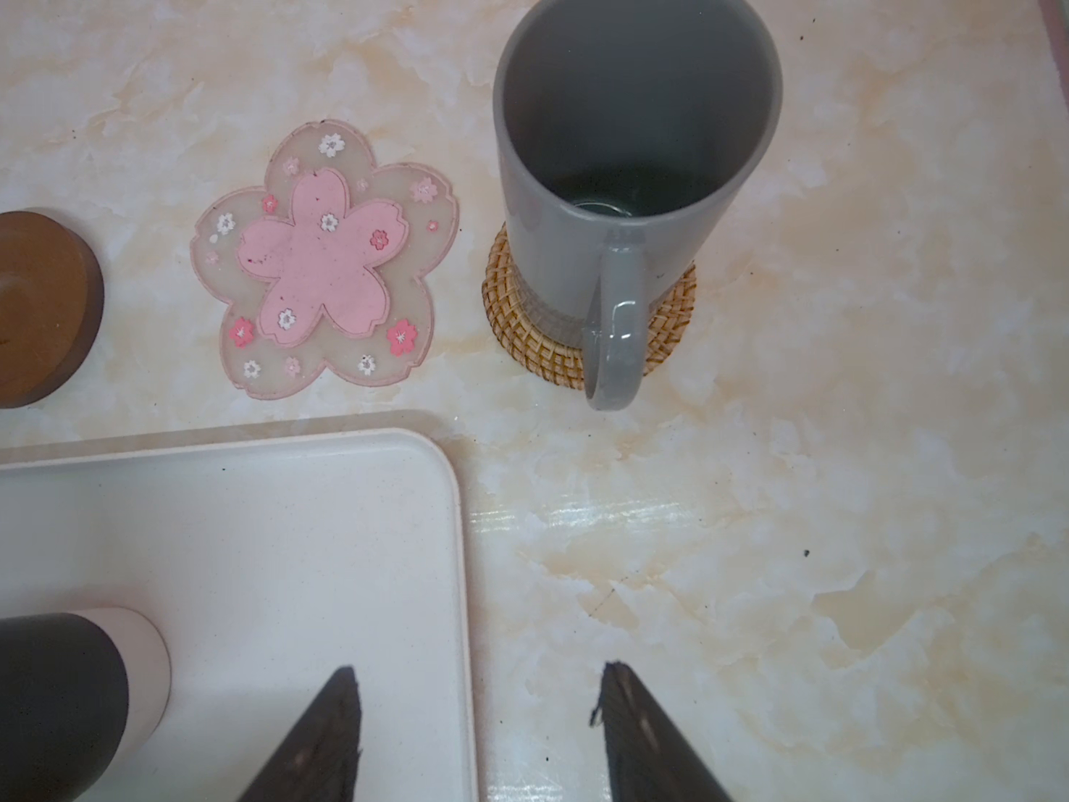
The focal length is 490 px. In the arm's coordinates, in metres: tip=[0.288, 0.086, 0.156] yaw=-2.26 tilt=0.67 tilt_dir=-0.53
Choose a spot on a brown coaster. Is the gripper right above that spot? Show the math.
Brown coaster: pixel (537, 351)
Spot straight below the gripper: (509, 589)
Gap right in the image ≈ 0.016 m
Gap up in the image ≈ 0.109 m
Image right, in the arm's axes = (cos(yaw), sin(yaw)) = (cos(-2.26), sin(-2.26)) = (-0.636, -0.772)
Image up, in the arm's axes = (-sin(yaw), cos(yaw)) = (0.772, -0.636)
Move = gap right × image right + gap up × image up = 0.016 × (-0.636, -0.772) + 0.109 × (0.772, -0.636) = (0.074, -0.082) m
Goal = tip + move = (0.288, 0.086) + (0.074, -0.082) = (0.362, 0.004) m
Distance to move = √(0.074² + (-0.082)²) = 0.110 m
Lined up (within 0.02 m)? 0.110 ≥ 0.02, so no
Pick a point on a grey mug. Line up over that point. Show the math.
Grey mug: pixel (639, 88)
Spot straight below the gripper: (509, 589)
Gap right in the image ≈ 0.055 m
Gap up in the image ≈ 0.176 m
Image right, in the arm's axes = (cos(yaw), sin(yaw)) = (cos(-2.26), sin(-2.26)) = (-0.636, -0.772)
Image up, in the arm's axes = (-sin(yaw), cos(yaw)) = (0.772, -0.636)
Move = gap right × image right + gap up × image up = 0.055 × (-0.636, -0.772) + 0.176 × (0.772, -0.636) = (0.101, -0.154) m
Goal = tip + move = (0.288, 0.086) + (0.101, -0.154) = (0.389, -0.068) m
Distance to move = √(0.101² + (-0.154)²) = 0.184 m
Lined up to begin with (within 0.02 m)? 0.184 ≥ 0.02, so no
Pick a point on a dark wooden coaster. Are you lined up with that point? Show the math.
Dark wooden coaster: pixel (11, 303)
Spot straight below the gripper: (509, 589)
Gap right in the image ≈ -0.287 m
Gap up in the image ≈ 0.147 m
Image right, in the arm's axes = (cos(yaw), sin(yaw)) = (cos(-2.26), sin(-2.26)) = (-0.636, -0.772)
Image up, in the arm's axes = (-sin(yaw), cos(yaw)) = (0.772, -0.636)
Move = gap right × image right + gap up × image up = -0.287 × (-0.636, -0.772) + 0.147 × (0.772, -0.636) = (0.296, 0.128) m
Goal = tip + move = (0.288, 0.086) + (0.296, 0.128) = (0.584, 0.214) m
Distance to move = √(0.296² + 0.128²) = 0.322 m
Lined up (within 0.02 m)? 0.322 ≥ 0.02, so no
